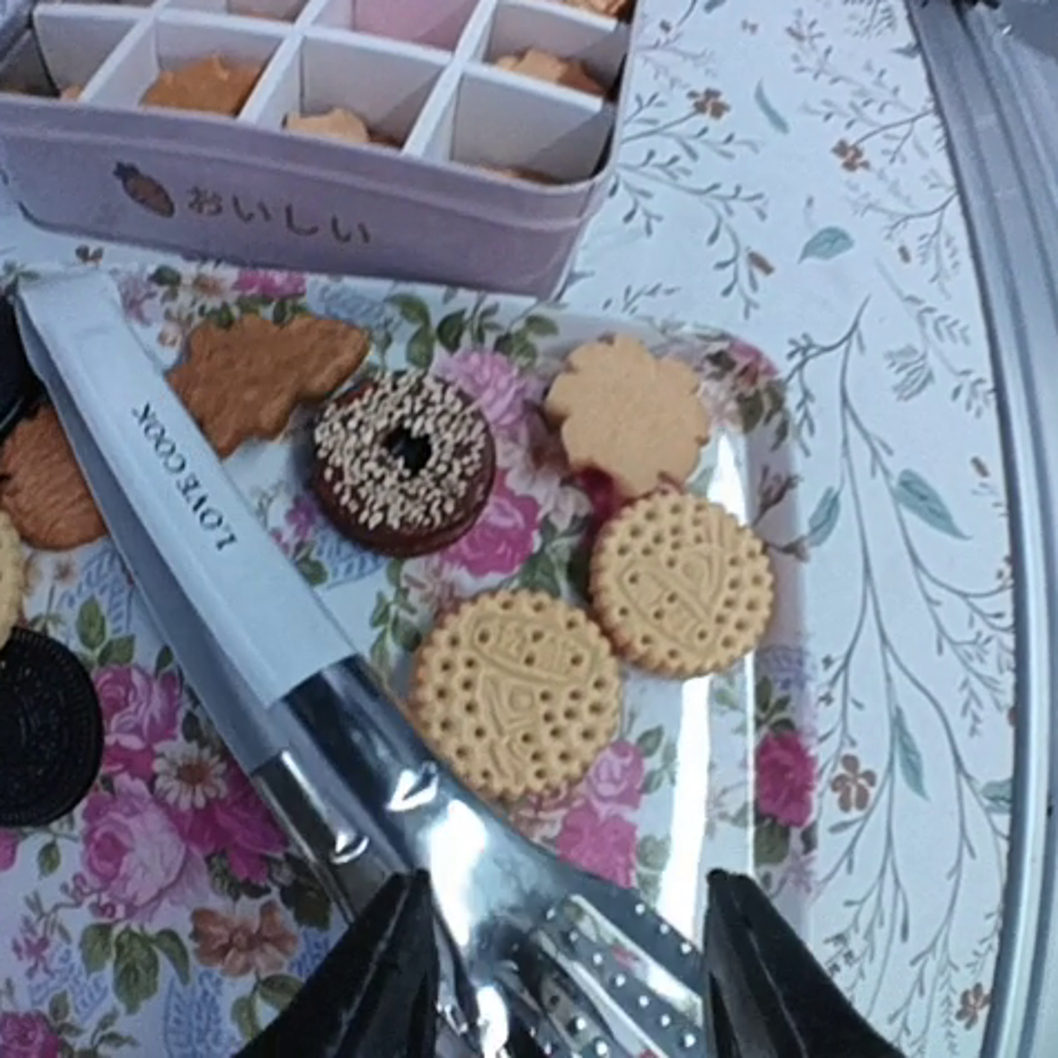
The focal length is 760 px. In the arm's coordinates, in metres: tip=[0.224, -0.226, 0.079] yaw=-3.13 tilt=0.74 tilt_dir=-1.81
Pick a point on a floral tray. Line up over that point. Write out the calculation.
Floral tray: pixel (145, 927)
Going straight down, the gripper lands at: (532, 870)
Offset right in the image ≈ -0.083 m
Offset up in the image ≈ -0.028 m
Image right, in the arm's axes = (cos(yaw), sin(yaw)) = (cos(-3.13), sin(-3.13)) = (-1.000, -0.012)
Image up, in the arm's axes = (-sin(yaw), cos(yaw)) = (0.012, -1.000)
Move = offset right × image right + offset up × image up = -0.083 × (-1.000, -0.012) + (-0.028) × (0.012, -1.000) = (0.083, 0.029) m
New position = tip + move = (0.224, -0.226) + (0.083, 0.029) = (0.307, -0.197) m
Distance to move = √(0.083² + 0.029²) = 0.088 m
Lined up to begin with (within 0.02 m)? 0.088 ≥ 0.02, so no
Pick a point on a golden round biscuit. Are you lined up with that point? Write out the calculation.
Golden round biscuit: pixel (516, 701)
Going straight down, the gripper lands at: (532, 870)
Offset right in the image ≈ 0.003 m
Offset up in the image ≈ 0.031 m
Image right, in the arm's axes = (cos(yaw), sin(yaw)) = (cos(-3.13), sin(-3.13)) = (-1.000, -0.012)
Image up, in the arm's axes = (-sin(yaw), cos(yaw)) = (0.012, -1.000)
Move = offset right × image right + offset up × image up = 0.003 × (-1.000, -0.012) + 0.031 × (0.012, -1.000) = (-0.003, -0.031) m
New position = tip + move = (0.224, -0.226) + (-0.003, -0.031) = (0.221, -0.257) m
Distance to move = √((-0.003)² + (-0.031)²) = 0.031 m
Lined up (within 0.02 m)? 0.031 ≥ 0.02, so no
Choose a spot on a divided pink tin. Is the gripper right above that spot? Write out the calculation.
Divided pink tin: pixel (427, 205)
Going straight down, the gripper lands at: (532, 870)
Offset right in the image ≈ -0.025 m
Offset up in the image ≈ 0.139 m
Image right, in the arm's axes = (cos(yaw), sin(yaw)) = (cos(-3.13), sin(-3.13)) = (-1.000, -0.012)
Image up, in the arm's axes = (-sin(yaw), cos(yaw)) = (0.012, -1.000)
Move = offset right × image right + offset up × image up = -0.025 × (-1.000, -0.012) + 0.139 × (0.012, -1.000) = (0.027, -0.139) m
New position = tip + move = (0.224, -0.226) + (0.027, -0.139) = (0.251, -0.365) m
Distance to move = √(0.027² + (-0.139)²) = 0.142 m
Lined up (within 0.02 m)? 0.142 ≥ 0.02, so no
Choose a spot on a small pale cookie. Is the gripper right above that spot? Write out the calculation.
Small pale cookie: pixel (679, 579)
Going straight down, the gripper lands at: (532, 870)
Offset right in the image ≈ 0.043 m
Offset up in the image ≈ 0.062 m
Image right, in the arm's axes = (cos(yaw), sin(yaw)) = (cos(-3.13), sin(-3.13)) = (-1.000, -0.012)
Image up, in the arm's axes = (-sin(yaw), cos(yaw)) = (0.012, -1.000)
Move = offset right × image right + offset up × image up = 0.043 × (-1.000, -0.012) + 0.062 × (0.012, -1.000) = (-0.042, -0.063) m
New position = tip + move = (0.224, -0.226) + (-0.042, -0.063) = (0.182, -0.289) m
Distance to move = √((-0.042)² + (-0.063)²) = 0.076 m
Lined up (within 0.02 m)? 0.076 ≥ 0.02, so no
